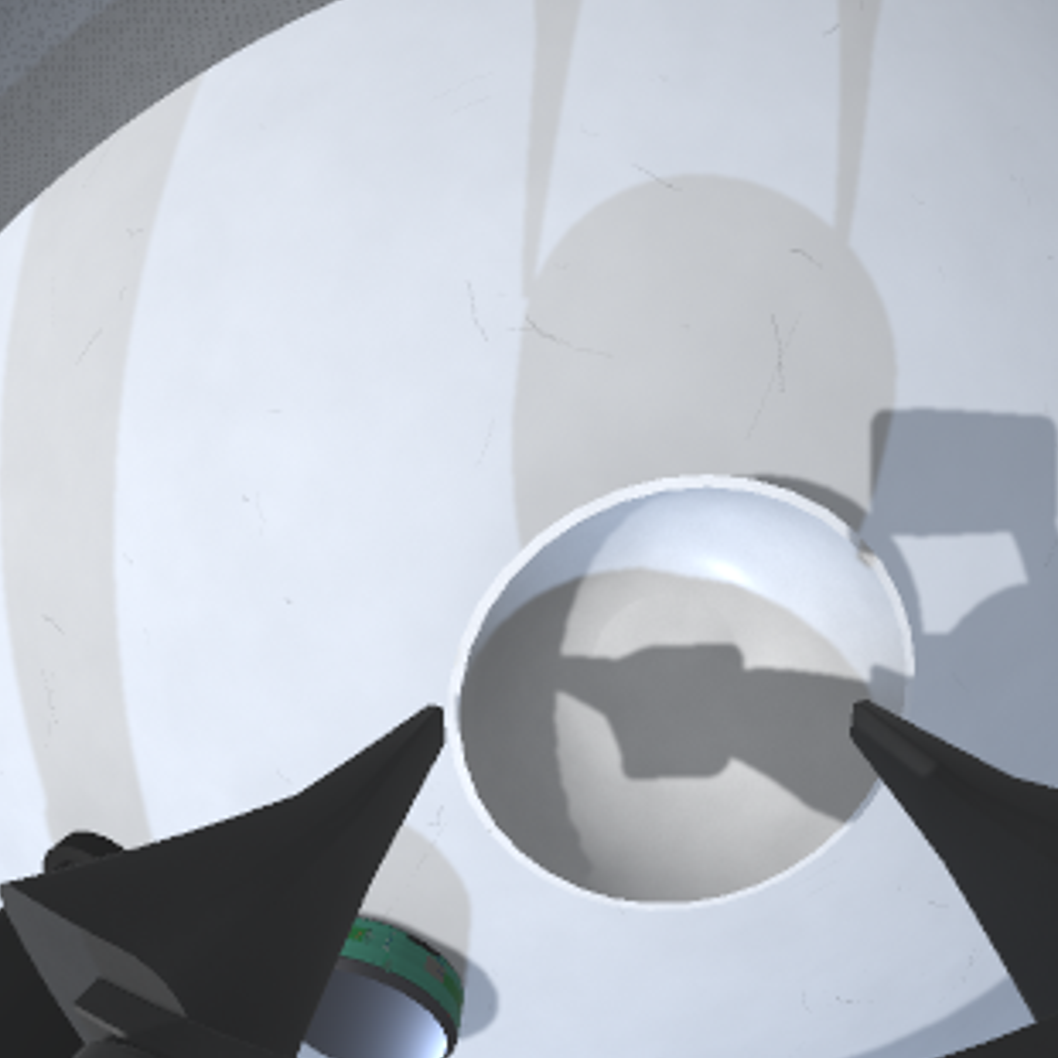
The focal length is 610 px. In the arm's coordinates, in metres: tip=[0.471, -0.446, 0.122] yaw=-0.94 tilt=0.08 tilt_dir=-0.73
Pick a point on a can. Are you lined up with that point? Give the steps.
Can: pixel (387, 1001)
Spot straight below the gripper: (624, 652)
Gap right in the picture ≈ -0.094 m
Gap up in the picture ≈ -0.146 m
Picture right, in the arm's axes = (cos(yaw), sin(yaw)) = (cos(-0.94), sin(-0.94)) = (0.590, -0.808)
Picture up, in the arm's axes = (-sin(yaw), cos(yaw)) = (0.808, 0.590)
Move = gap right · picture right + gap up · picture up = -0.094 · (0.590, -0.808) + (-0.146) · (0.808, 0.590) = (-0.173, -0.010) m
Target = tip + move = (0.471, -0.446) + (-0.173, -0.010) = (0.298, -0.456) m
Length of the move = √((-0.173)² + (-0.010)²) = 0.173 m
Lined up (within 0.02 m)? 0.173 ≥ 0.02, so no
